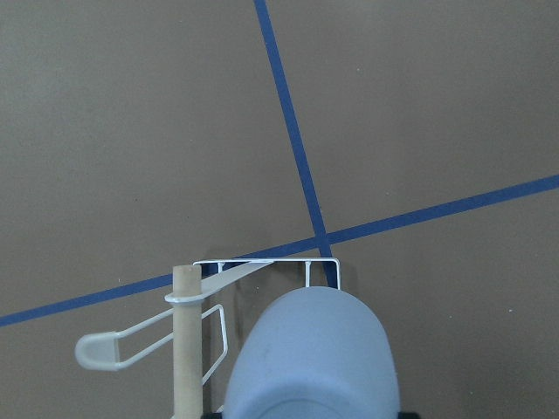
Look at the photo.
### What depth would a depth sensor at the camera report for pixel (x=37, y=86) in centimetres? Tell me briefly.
I'd say 41.7 cm.

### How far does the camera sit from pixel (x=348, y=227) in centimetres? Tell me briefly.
35.1 cm.

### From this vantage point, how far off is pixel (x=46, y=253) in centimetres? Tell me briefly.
Around 41.2 cm.

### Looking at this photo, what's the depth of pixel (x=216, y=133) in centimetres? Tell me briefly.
Close to 37.6 cm.

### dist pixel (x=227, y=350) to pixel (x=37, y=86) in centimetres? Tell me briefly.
Best guess: 32.9 cm.

